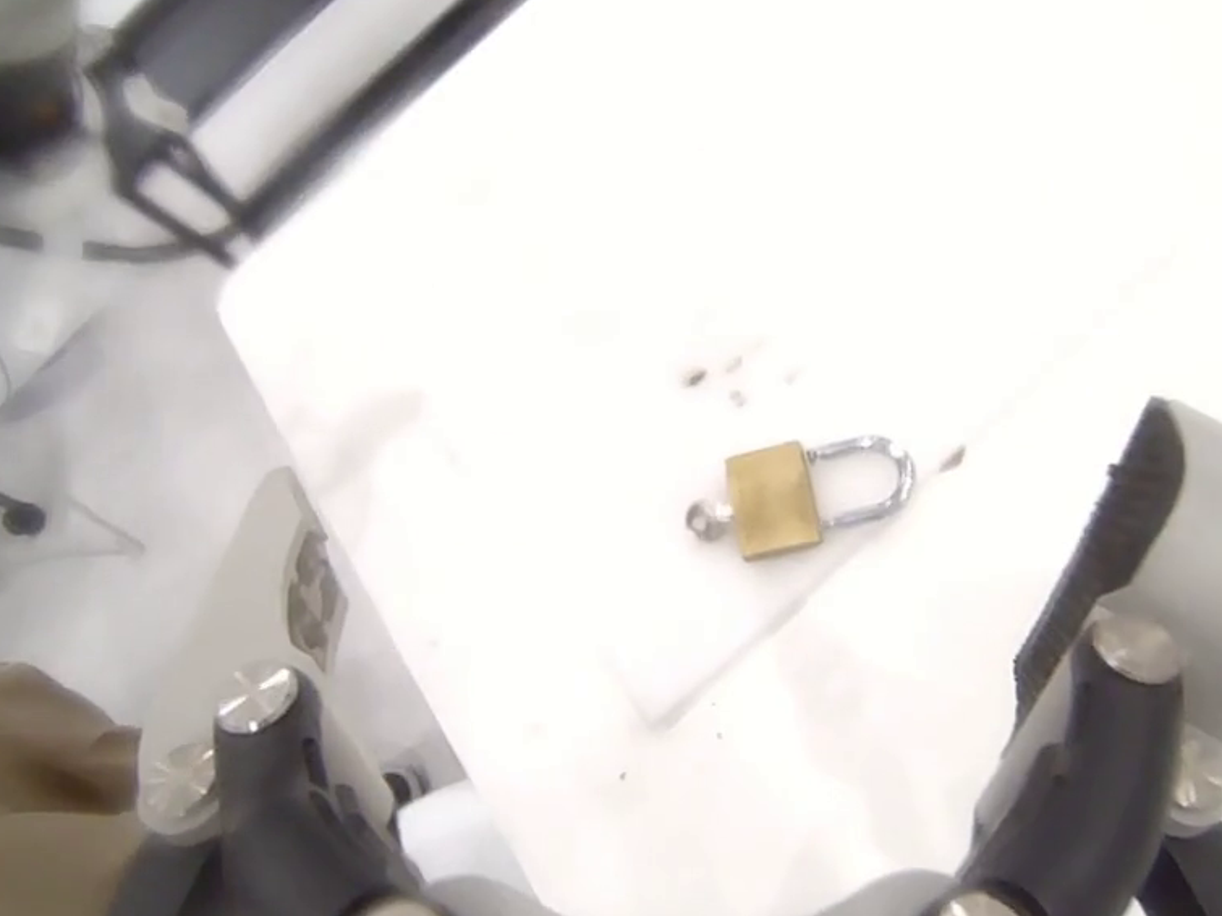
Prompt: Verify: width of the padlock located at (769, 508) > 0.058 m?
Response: no

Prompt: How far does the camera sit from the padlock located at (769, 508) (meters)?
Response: About 0.324 m from the camera.

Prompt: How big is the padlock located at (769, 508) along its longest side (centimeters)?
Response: 10.0 cm end to end.

